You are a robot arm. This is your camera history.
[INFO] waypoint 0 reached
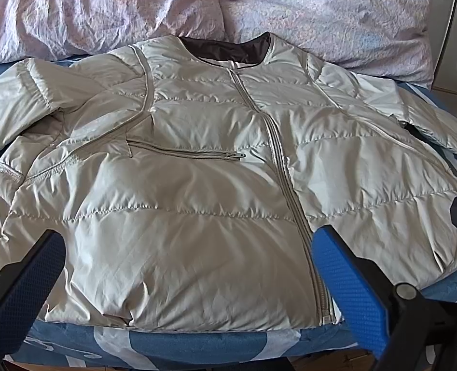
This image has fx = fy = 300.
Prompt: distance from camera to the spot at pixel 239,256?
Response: about 212 millimeters

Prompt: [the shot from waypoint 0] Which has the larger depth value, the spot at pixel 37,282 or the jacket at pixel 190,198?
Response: the jacket at pixel 190,198

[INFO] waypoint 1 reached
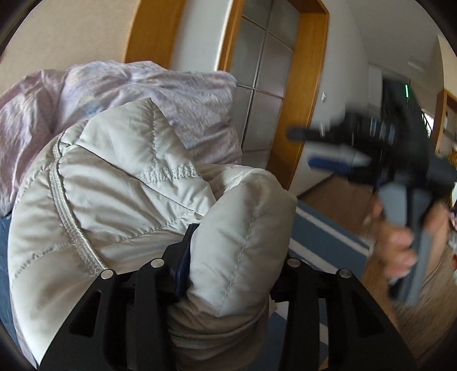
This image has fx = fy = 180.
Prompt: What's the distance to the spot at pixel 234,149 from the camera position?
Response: about 607 millimeters

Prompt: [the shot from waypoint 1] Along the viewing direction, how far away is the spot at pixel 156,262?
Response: about 72 millimeters

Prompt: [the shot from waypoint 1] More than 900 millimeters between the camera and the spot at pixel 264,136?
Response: yep

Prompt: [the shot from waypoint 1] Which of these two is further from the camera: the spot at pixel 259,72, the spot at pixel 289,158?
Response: the spot at pixel 289,158

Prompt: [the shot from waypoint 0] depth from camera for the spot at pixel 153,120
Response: about 320 millimeters

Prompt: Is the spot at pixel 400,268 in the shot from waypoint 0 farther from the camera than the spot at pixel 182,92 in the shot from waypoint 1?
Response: nope

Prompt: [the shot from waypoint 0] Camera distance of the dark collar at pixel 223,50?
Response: about 536 millimeters

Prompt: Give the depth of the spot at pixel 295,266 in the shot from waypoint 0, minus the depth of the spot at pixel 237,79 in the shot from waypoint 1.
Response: -765 millimeters

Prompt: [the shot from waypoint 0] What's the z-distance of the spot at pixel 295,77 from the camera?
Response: about 513 millimeters

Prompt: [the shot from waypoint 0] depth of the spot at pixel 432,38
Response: about 1011 millimeters

